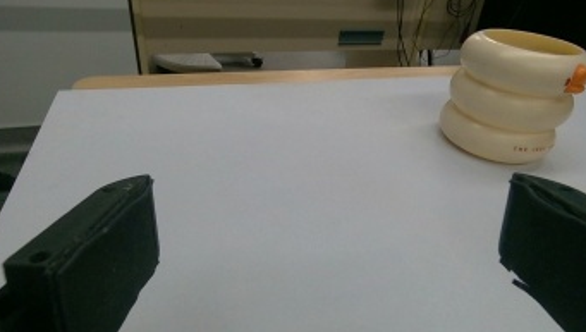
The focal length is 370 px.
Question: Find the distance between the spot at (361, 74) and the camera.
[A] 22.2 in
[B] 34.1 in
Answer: A

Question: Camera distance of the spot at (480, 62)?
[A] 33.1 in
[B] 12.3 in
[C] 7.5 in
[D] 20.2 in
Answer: B

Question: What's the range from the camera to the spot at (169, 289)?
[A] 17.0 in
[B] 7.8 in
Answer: B

